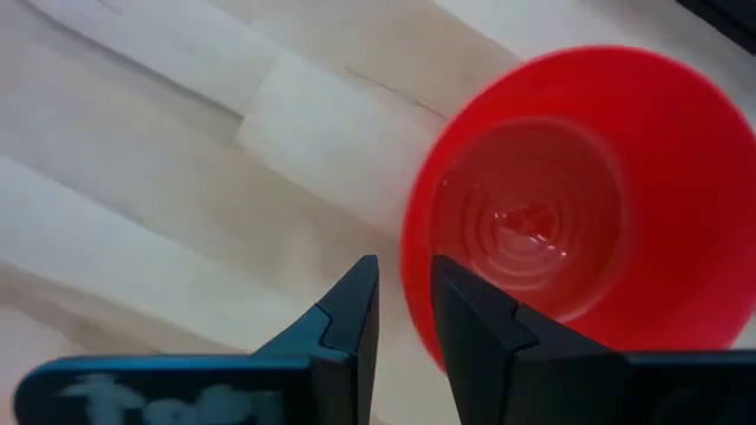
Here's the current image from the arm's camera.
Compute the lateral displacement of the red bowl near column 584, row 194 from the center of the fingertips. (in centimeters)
7.6 cm to the right
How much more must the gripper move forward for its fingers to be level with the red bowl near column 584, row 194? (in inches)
roughly 2.2 in
